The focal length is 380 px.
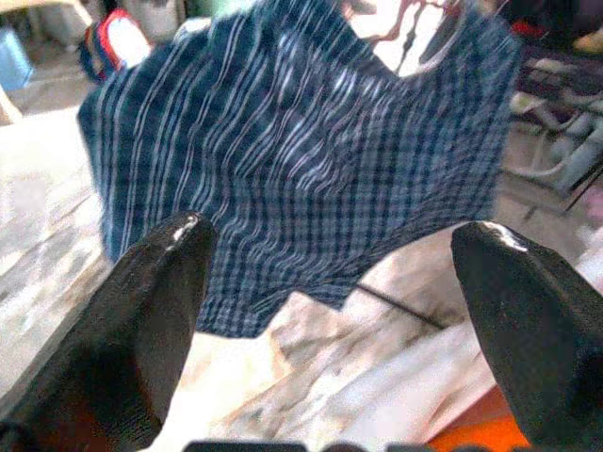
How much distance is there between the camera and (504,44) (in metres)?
0.33

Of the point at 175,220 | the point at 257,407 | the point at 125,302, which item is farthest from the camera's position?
the point at 257,407

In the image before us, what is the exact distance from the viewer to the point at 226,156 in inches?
11.23

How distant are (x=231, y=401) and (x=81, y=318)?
0.84 metres

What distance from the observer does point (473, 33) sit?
0.31 m

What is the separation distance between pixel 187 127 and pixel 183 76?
34 mm

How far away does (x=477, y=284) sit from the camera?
0.09 meters

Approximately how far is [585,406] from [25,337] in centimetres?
105.3

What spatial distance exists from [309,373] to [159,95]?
0.75m

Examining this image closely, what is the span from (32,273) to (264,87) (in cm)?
98.8

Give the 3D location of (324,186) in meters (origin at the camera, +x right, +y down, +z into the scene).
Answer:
(0.021, -0.032, 0.344)

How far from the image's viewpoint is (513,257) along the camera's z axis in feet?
0.25

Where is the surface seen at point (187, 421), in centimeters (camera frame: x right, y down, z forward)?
(-23.2, 40.5, 77.4)

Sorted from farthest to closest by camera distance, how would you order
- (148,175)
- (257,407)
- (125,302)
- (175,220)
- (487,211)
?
1. (257,407)
2. (487,211)
3. (148,175)
4. (175,220)
5. (125,302)

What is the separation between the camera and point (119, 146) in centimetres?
25.8

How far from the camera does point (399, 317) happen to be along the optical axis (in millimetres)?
961

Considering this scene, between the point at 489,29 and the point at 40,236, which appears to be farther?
the point at 40,236

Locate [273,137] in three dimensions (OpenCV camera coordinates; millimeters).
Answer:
(-21, -63, 287)

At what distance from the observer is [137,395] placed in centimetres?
6.3

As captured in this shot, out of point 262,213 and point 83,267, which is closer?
point 262,213

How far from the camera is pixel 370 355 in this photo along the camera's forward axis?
0.89 meters

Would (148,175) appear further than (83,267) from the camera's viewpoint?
No

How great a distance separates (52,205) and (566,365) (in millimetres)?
1329
